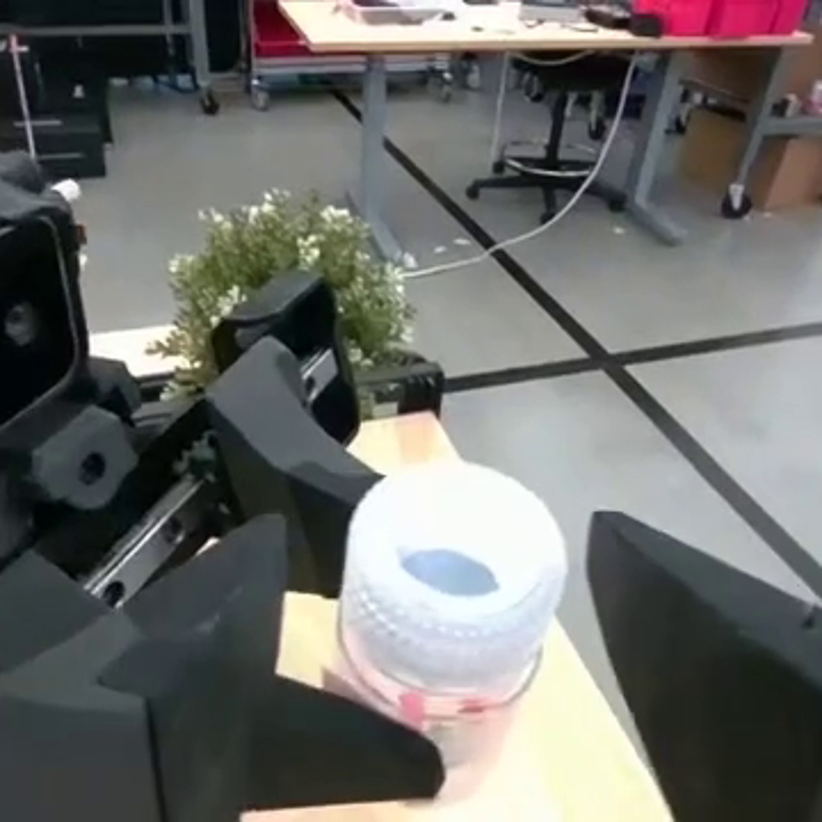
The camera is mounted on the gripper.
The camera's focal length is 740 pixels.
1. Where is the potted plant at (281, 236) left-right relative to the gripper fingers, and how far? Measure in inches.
It's 2.5 in to the left.
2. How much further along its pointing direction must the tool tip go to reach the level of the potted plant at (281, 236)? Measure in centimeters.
Approximately 39.8 cm.
